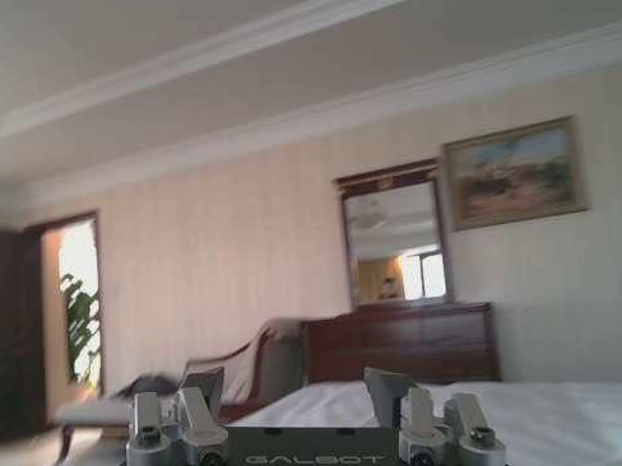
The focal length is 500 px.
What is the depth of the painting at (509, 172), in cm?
337.8
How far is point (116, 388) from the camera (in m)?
4.425
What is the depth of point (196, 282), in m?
4.191
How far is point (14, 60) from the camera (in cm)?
303.1
